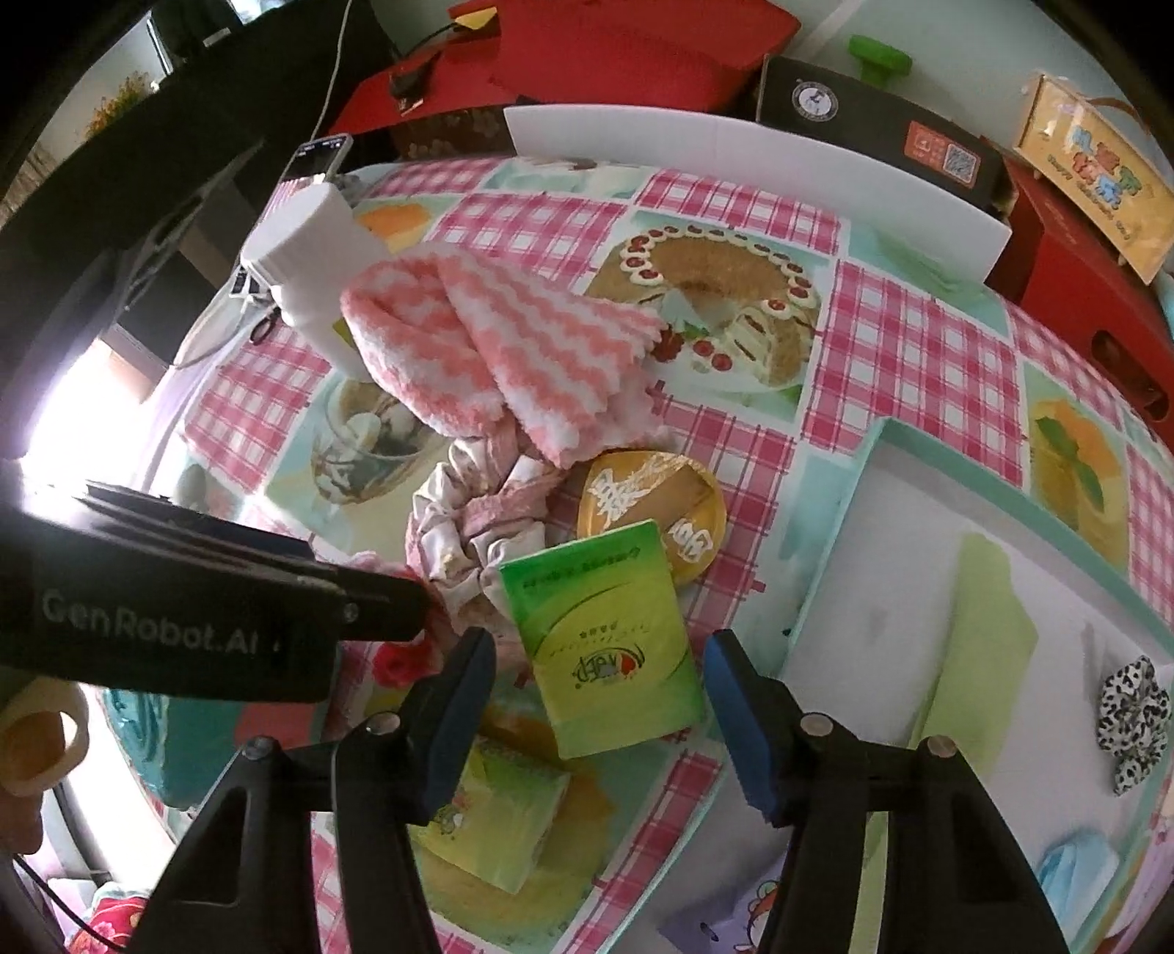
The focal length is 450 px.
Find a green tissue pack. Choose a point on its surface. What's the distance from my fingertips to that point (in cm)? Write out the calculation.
Where the fingertips would meet: pixel (599, 641), depth ≈ 12.9 cm
Green tissue pack: pixel (613, 646), depth ≈ 11.9 cm
Ahead = object depth - fingertip depth = 11.9 - 12.9 = -1.0 cm
Right of the fingertips ≈ 0.4 cm
Down from the fingertips ≈ -0.1 cm
Straight-line distance = sqrt(ahead^2 + right^2 + down^2) = sqrt((-1.0)^2 + 0.4^2 + (-0.1)^2) = 1.1 cm
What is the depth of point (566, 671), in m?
0.12
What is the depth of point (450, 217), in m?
0.24
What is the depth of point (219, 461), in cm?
21.0
